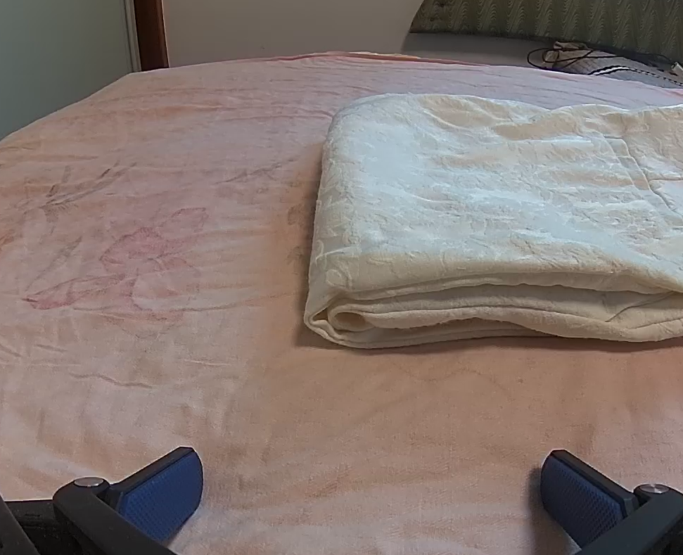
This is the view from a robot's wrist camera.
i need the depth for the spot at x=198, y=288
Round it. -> About 21cm.
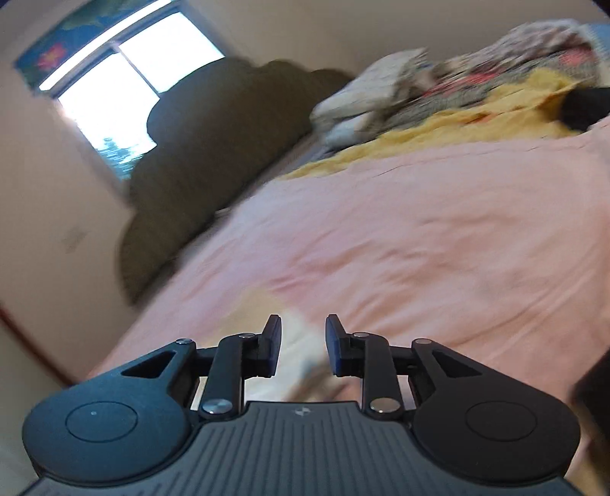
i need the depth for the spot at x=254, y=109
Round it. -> About 155cm.
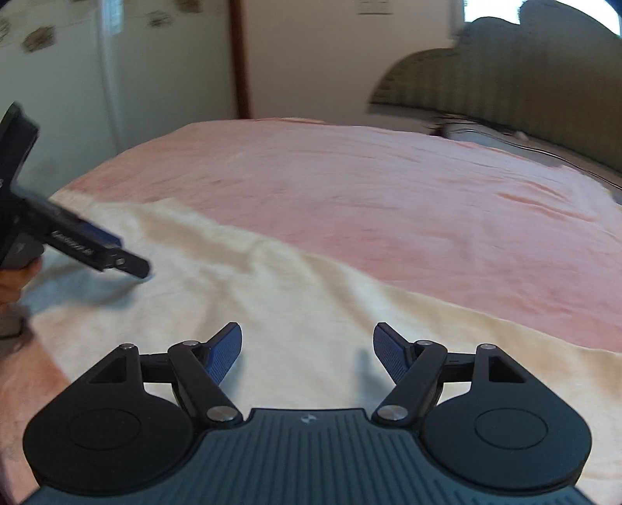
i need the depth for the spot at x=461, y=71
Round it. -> About 99cm.
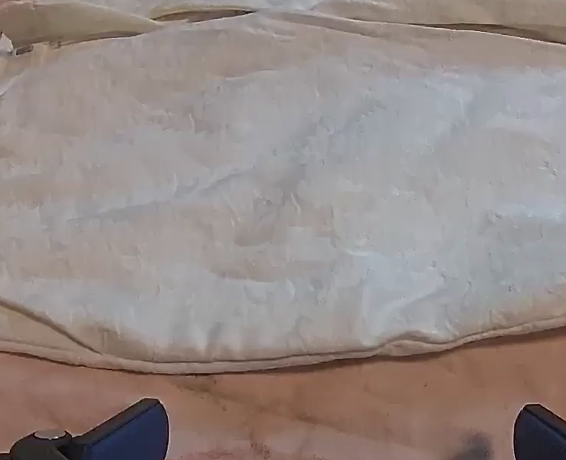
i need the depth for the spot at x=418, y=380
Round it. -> About 19cm.
